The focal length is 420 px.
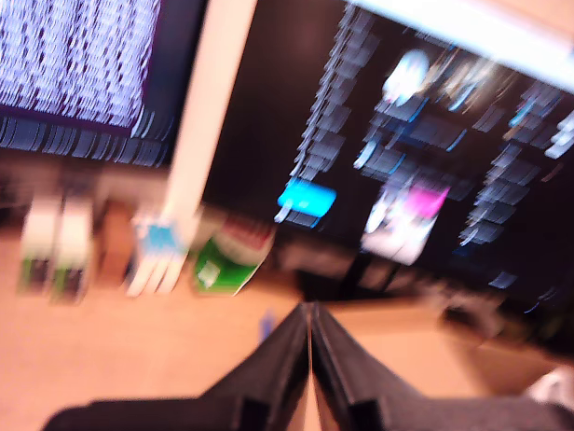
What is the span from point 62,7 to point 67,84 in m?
0.075

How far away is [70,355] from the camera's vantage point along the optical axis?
412 mm

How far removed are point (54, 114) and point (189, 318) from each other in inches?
10.81

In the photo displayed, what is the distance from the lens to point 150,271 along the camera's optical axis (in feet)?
1.786

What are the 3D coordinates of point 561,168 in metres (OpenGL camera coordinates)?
(0.374, 0.064, -0.570)

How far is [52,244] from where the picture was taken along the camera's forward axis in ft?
1.570

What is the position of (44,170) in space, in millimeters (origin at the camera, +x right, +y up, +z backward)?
(-334, 62, -596)

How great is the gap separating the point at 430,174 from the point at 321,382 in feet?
1.635

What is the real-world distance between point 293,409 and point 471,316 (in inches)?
29.77

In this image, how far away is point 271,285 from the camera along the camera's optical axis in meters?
0.645

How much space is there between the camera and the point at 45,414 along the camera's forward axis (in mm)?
350

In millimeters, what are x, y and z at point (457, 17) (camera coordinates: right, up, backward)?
(203, 237, -508)

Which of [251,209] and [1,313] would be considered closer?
[1,313]

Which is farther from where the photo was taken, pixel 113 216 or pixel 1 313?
pixel 113 216

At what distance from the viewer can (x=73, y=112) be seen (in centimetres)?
47.6

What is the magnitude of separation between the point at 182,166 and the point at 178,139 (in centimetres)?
3.3

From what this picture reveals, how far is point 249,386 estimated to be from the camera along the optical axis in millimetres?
82

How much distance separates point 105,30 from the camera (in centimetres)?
44.9

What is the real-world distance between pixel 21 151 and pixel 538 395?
729mm

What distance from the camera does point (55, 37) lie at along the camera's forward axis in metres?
0.431

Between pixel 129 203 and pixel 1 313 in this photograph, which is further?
pixel 129 203
